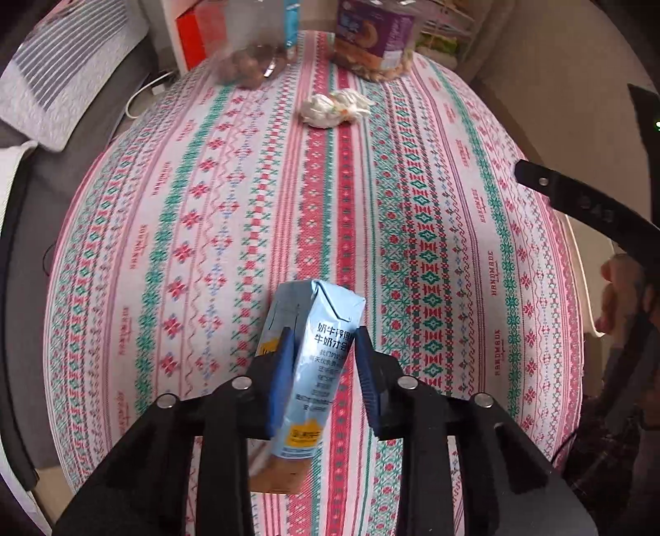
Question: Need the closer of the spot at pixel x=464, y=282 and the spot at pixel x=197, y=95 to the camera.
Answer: The spot at pixel x=464, y=282.

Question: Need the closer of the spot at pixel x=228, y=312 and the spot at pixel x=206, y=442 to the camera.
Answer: The spot at pixel x=206, y=442.

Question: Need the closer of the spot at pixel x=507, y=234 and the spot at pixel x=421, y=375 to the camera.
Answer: The spot at pixel x=421, y=375.

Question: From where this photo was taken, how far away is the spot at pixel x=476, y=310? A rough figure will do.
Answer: 186 mm.

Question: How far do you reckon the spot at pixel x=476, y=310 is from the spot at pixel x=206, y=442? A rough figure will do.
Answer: 209 mm.

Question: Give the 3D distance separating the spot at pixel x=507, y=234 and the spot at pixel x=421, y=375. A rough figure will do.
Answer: 167 mm.

